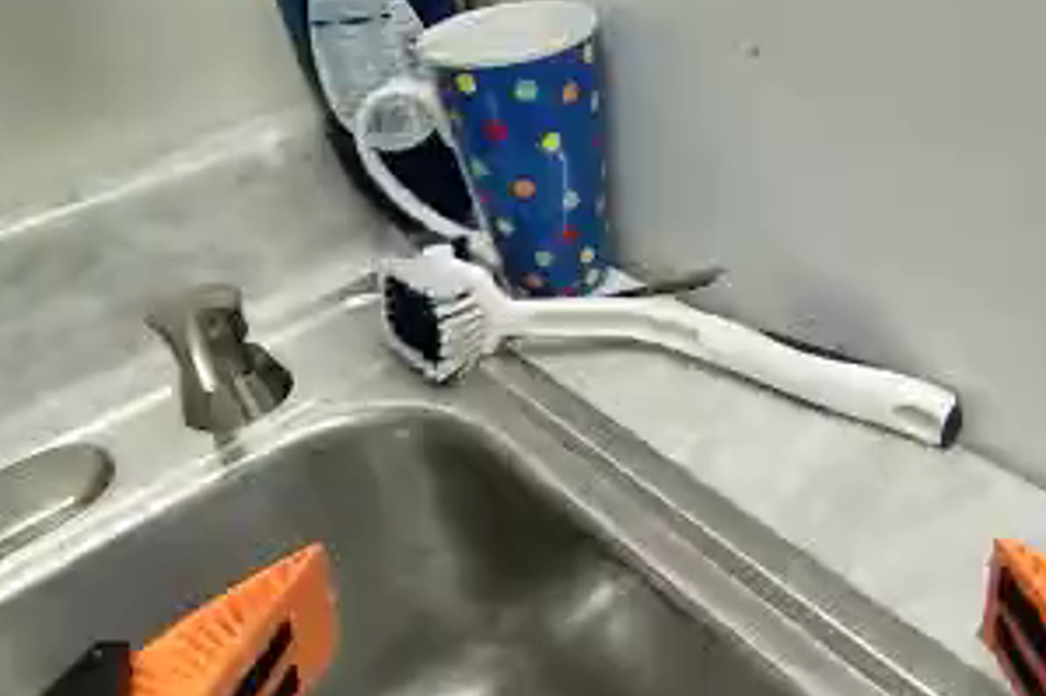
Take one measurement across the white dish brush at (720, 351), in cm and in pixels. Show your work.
Physical span ≈ 26.0 cm
Edges: (381, 306), (915, 377)
Span in pixels = √((915 - 381)² + (377 - 306)²) = 539 px
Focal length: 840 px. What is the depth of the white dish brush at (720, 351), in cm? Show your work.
Depth = focal length × physical span / span in pixels = 840 × 26.0 / 539 = 40.5 cm
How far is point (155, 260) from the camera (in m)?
0.45
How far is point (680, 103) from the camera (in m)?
0.40
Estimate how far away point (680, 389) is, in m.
0.41
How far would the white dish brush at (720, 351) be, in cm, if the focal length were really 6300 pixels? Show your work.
Depth = focal length × physical span / span in pixels = 6300 × 26.0 / 539 = 303.9 cm
